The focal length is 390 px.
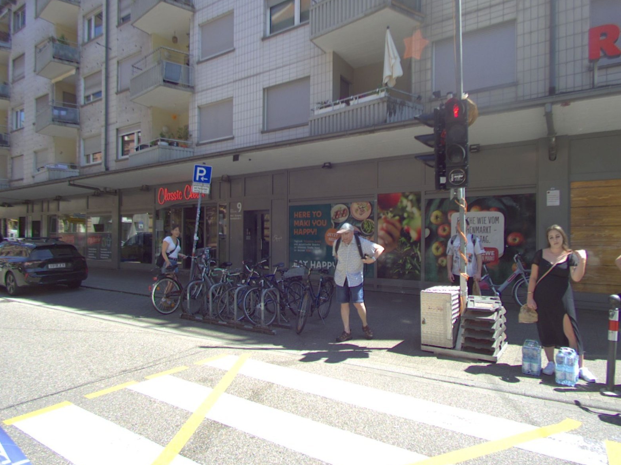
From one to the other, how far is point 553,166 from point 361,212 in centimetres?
434

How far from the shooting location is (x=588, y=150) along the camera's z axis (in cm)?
769

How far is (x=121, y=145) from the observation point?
16.2m

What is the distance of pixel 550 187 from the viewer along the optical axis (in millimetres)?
8064

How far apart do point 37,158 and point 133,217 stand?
28.9 ft

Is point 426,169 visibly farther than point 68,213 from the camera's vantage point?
No

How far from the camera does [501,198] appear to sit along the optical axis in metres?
8.56

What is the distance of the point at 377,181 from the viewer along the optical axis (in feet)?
33.5

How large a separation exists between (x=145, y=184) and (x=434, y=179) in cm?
1118

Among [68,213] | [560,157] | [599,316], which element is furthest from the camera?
[68,213]

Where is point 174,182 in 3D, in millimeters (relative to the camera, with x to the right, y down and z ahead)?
(-5107, -1823, 14739)

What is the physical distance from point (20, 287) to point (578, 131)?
13.5m

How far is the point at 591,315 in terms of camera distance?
23.8 ft

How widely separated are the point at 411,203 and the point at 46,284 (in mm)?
9612

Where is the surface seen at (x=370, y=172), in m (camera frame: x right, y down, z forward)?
(1.57, -1.54, 10.33)

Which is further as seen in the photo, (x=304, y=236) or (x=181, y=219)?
(x=181, y=219)

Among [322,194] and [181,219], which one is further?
[181,219]

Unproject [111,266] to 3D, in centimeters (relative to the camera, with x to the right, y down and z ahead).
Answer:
(-881, 148, 1730)

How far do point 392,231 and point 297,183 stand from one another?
10.7 feet

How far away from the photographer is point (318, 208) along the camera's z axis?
1119cm

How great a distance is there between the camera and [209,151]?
13.2 meters

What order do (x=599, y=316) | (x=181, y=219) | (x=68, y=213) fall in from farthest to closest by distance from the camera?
(x=68, y=213) > (x=181, y=219) > (x=599, y=316)

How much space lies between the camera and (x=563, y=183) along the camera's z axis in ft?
25.8
